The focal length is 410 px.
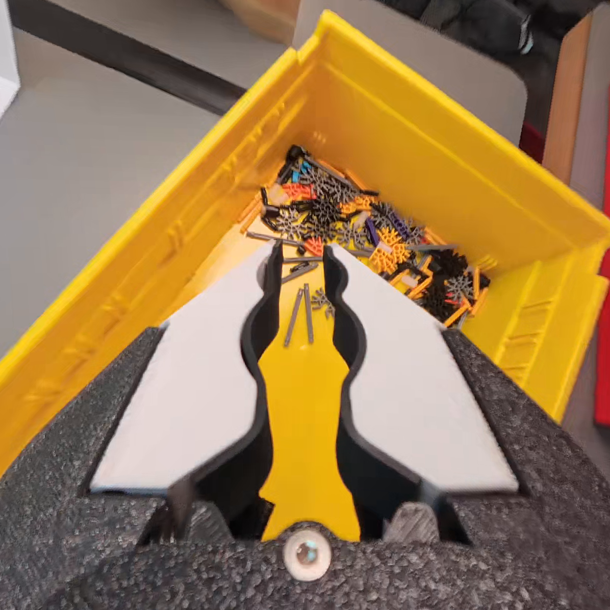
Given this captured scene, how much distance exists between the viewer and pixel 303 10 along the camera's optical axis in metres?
0.343

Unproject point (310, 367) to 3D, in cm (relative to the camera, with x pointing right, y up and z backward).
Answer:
(0.4, -4.1, -27.7)

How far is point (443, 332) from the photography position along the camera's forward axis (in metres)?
0.095

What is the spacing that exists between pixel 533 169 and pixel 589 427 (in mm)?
157

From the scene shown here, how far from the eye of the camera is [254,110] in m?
0.207

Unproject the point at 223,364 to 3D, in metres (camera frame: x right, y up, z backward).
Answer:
(-0.017, -0.012, -0.086)

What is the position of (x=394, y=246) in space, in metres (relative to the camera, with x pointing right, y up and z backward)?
(0.066, 0.045, -0.305)

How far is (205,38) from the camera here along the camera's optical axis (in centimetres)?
31.6

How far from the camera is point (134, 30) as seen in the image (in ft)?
0.993

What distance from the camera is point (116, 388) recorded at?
8.1cm

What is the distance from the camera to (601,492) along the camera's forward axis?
6.4 cm

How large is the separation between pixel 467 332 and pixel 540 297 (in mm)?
58

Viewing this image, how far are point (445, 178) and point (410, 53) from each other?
0.570ft

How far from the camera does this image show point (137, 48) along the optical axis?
300 mm

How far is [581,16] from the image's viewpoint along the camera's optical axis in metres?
1.467
